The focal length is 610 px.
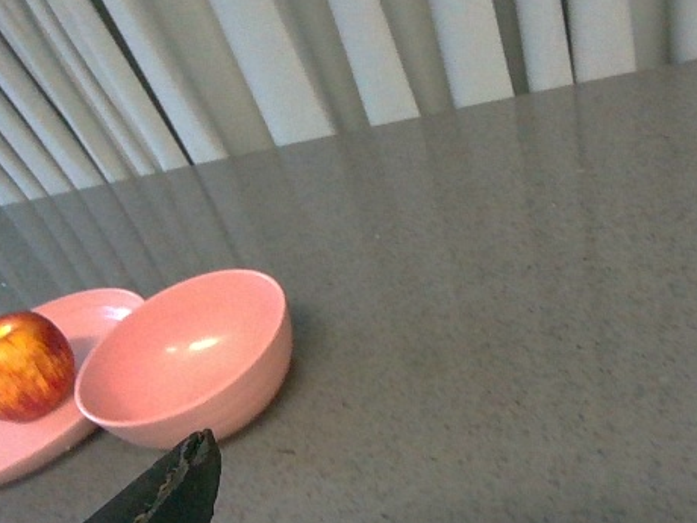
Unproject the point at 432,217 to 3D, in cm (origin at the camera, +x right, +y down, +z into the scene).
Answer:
(7.1, -3.6, 50.5)

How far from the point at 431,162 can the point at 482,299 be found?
229 mm

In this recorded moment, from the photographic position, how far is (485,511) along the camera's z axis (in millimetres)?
265

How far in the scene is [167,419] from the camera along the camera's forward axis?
30.7 cm

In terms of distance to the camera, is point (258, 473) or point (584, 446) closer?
point (584, 446)

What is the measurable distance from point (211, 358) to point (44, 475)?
12.5cm

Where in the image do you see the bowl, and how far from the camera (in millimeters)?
(188,358), 425 millimeters

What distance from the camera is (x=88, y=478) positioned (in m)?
0.373

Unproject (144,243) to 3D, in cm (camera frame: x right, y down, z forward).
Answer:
(-21.1, -1.8, 64.7)

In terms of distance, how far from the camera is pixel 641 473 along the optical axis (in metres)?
0.255

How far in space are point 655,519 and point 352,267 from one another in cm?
29.3

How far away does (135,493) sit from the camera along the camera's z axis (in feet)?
0.264

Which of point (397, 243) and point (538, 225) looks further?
point (397, 243)

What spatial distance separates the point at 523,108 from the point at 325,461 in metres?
0.448

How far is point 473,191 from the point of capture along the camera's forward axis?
520 mm

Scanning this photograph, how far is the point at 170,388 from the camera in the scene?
15.83 inches

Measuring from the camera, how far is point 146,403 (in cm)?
38.5

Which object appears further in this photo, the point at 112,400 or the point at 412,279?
the point at 412,279
